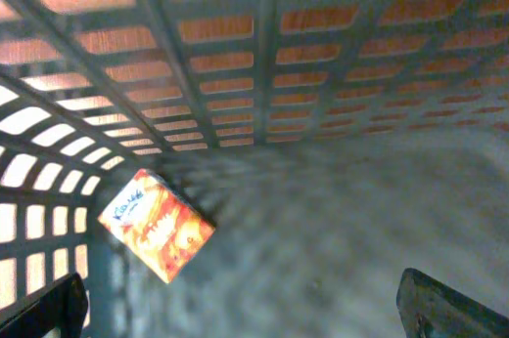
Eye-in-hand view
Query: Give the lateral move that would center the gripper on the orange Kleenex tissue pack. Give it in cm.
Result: 7.0 centimeters to the left
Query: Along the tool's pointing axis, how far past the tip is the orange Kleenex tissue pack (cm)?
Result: Around 12.9 centimeters
